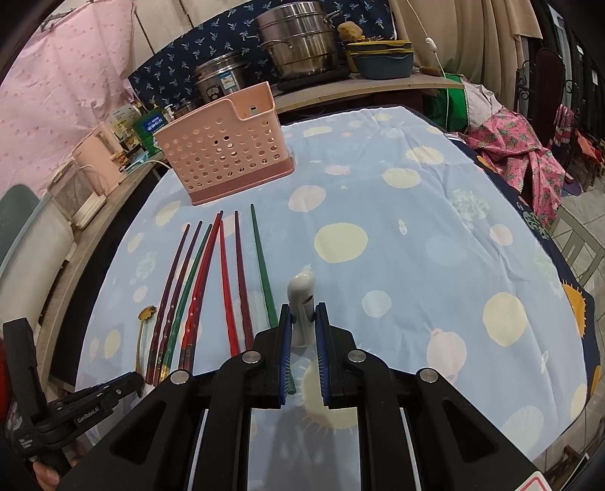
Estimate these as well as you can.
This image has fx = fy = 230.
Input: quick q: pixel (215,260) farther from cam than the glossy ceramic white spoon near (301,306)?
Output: yep
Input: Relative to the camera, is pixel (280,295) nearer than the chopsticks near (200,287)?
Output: yep
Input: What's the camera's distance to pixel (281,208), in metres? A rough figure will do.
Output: 0.29m
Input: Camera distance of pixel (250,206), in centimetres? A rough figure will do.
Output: 31cm
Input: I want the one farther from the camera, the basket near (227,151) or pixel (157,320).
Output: the basket near (227,151)
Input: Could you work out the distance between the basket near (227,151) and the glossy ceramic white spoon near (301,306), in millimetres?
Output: 277mm
